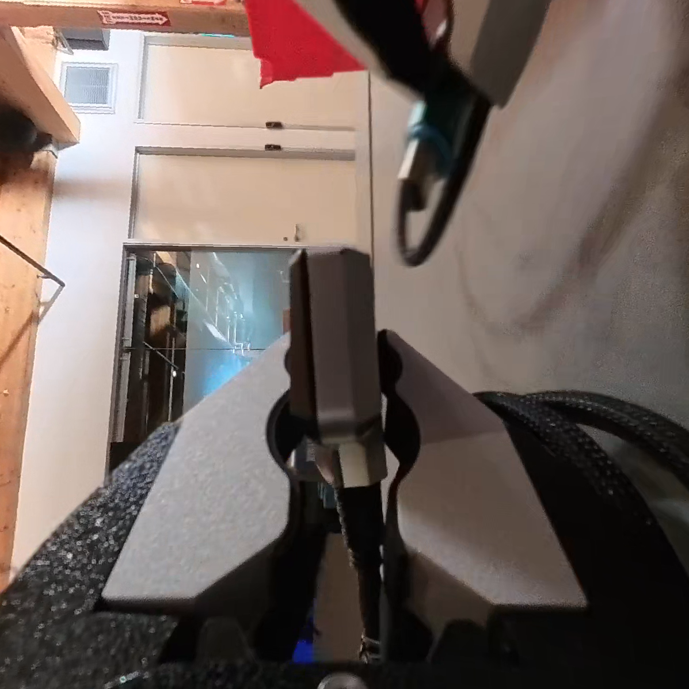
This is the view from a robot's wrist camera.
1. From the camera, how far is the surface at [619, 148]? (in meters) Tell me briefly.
The distance from the camera to the surface at [619, 148] is 0.106 meters.
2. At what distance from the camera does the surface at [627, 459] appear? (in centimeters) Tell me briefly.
The surface at [627, 459] lies at roughly 9.7 centimeters from the camera.
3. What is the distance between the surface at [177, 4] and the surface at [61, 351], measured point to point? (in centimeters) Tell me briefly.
From the surface at [177, 4] to the surface at [61, 351] it is 269.7 centimeters.
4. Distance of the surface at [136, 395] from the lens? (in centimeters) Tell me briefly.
In camera coordinates, the surface at [136, 395] has a depth of 391.1 centimeters.
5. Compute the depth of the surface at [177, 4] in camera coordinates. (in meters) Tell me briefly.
The camera is separated from the surface at [177, 4] by 3.221 meters.
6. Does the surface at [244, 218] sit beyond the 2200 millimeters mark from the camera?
yes
